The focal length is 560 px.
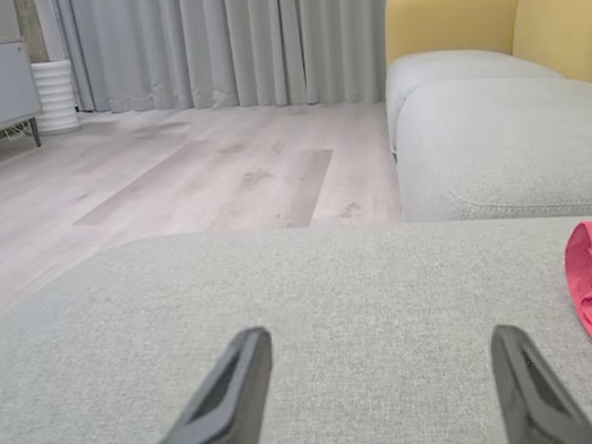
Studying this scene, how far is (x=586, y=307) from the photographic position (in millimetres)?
279

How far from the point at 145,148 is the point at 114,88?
4.480ft

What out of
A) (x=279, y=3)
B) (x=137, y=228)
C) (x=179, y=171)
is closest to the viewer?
(x=137, y=228)

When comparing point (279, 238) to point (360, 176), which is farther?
point (360, 176)

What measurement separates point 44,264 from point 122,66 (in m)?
2.66

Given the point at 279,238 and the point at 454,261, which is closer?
the point at 454,261

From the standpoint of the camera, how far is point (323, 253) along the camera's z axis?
1.400ft

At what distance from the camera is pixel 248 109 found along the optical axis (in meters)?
3.73

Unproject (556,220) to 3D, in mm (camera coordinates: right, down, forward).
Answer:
(225, -4, 458)

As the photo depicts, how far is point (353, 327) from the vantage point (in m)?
0.31

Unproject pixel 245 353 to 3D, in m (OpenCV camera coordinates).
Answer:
(-0.009, 0.023, 0.095)

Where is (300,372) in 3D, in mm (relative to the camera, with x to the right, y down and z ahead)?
(2, 76, 275)

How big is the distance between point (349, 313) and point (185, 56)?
3.72m

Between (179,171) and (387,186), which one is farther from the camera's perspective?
(179,171)

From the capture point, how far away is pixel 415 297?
1.086 ft

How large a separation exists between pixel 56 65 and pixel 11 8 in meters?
0.44

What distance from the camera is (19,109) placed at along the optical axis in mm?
2797

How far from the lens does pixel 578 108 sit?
0.97 meters

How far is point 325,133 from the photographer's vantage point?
280.9cm

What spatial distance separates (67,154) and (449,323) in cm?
272.7

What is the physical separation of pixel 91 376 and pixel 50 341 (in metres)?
0.07

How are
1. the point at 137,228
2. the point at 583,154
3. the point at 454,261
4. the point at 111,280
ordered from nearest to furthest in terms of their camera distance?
the point at 454,261, the point at 111,280, the point at 583,154, the point at 137,228

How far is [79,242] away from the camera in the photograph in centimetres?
162.9
